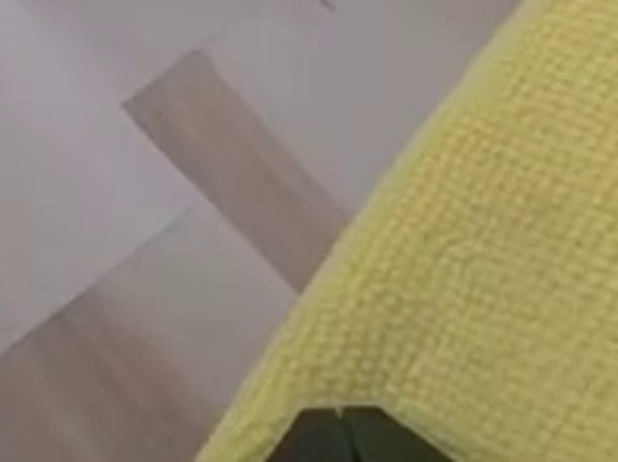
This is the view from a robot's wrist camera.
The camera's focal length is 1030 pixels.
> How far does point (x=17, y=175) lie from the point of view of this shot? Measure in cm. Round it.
Roughly 15 cm
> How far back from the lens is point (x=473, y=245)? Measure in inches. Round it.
Roughly 4 in
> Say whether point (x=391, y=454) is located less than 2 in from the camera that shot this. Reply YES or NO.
NO
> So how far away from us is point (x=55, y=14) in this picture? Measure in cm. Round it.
Roughly 17 cm
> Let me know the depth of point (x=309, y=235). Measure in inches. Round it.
Roughly 5 in
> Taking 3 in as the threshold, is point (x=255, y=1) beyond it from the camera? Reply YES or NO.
YES
